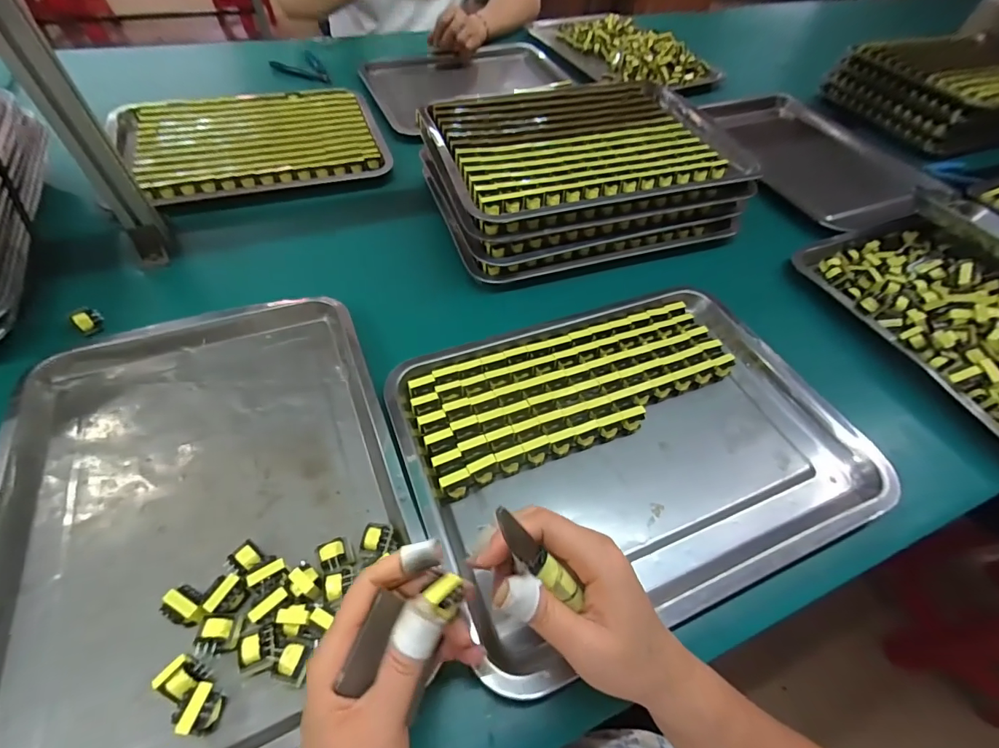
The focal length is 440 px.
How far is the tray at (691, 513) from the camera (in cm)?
39.6
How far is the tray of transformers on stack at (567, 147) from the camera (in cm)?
57.8
